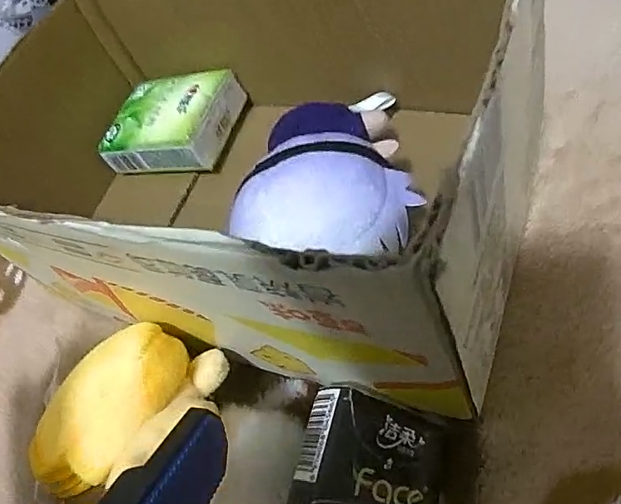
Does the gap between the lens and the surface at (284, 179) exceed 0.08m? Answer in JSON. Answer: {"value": true}
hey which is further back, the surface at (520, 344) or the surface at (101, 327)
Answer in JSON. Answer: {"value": "surface at (101, 327)"}
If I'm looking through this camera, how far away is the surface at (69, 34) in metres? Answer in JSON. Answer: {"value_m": 0.253}
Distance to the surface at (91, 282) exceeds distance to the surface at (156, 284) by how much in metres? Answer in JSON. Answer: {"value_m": 0.045}
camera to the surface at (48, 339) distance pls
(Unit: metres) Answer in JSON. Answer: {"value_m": 0.277}
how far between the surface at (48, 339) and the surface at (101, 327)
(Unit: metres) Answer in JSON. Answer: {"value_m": 0.051}
